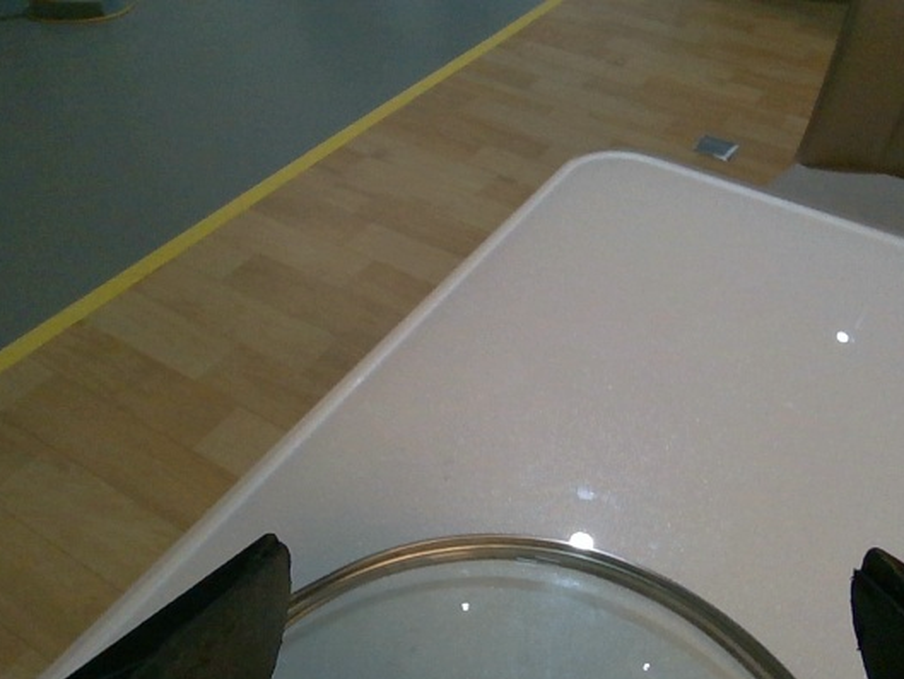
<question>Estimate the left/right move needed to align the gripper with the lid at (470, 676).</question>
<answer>left: 2.1 cm</answer>
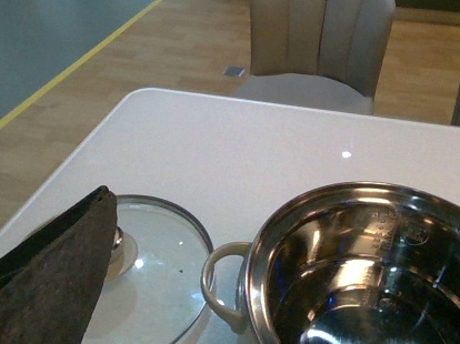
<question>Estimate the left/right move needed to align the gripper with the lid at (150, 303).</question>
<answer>left: 11.9 cm</answer>
